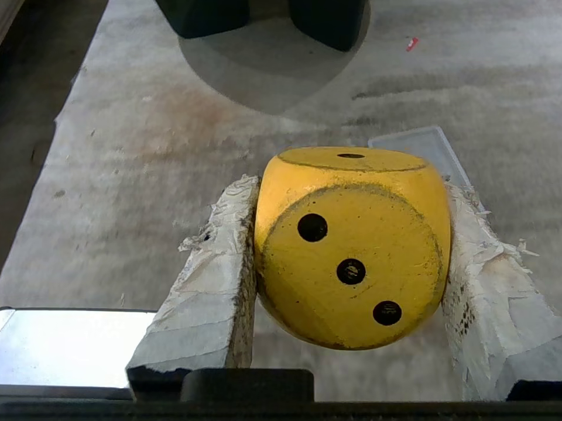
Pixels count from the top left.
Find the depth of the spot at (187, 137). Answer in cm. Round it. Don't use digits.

ninety-seven centimetres

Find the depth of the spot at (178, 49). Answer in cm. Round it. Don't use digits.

one hundred eighteen centimetres

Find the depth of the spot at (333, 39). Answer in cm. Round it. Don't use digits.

one hundred six centimetres

